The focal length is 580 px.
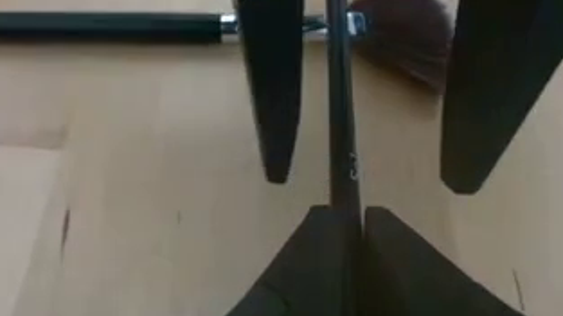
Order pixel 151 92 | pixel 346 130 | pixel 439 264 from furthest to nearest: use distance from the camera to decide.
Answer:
1. pixel 151 92
2. pixel 346 130
3. pixel 439 264

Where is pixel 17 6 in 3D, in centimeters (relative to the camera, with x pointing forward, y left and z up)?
(15.9, 7.3, 4.2)

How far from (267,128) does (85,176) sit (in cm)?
4.6

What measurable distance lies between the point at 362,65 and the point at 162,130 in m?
0.06

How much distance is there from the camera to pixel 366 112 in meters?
0.15

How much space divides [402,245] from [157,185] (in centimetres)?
6.6

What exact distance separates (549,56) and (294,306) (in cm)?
7.2

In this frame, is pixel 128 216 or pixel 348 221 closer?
pixel 348 221

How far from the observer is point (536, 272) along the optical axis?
0.13 metres

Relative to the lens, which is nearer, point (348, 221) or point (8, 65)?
point (348, 221)

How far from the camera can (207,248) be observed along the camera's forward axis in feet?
0.42

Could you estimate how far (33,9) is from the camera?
6.27 inches

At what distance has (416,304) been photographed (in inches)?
2.73

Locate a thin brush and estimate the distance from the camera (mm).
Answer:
[337,94], 131 mm

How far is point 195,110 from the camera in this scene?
5.79 inches

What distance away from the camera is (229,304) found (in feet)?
0.40

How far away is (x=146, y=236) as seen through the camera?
128mm

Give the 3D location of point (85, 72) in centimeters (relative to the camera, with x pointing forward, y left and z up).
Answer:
(15.0, 5.0, 2.2)
